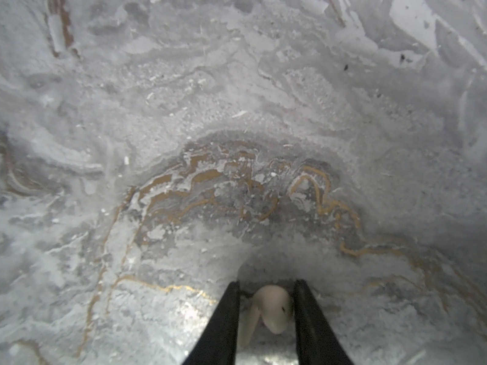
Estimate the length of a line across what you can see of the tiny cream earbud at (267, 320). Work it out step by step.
Actual size ≈ 1.8 cm
Opposite edges: (248, 310), (284, 330)
Apparent size = √((284 − 248)² + (330 − 310)²) = 41 px
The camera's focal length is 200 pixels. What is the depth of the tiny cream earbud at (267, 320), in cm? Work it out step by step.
Depth = focal length × actual size ÷ apparent size = 200 × 1.8 ÷ 41 = 8.8 cm
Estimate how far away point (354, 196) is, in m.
0.10
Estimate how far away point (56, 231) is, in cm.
10.1
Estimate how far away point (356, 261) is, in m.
0.10
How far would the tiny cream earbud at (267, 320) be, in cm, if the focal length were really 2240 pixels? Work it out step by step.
Depth = focal length × actual size ÷ apparent size = 2240 × 1.8 ÷ 41 = 98.3 cm
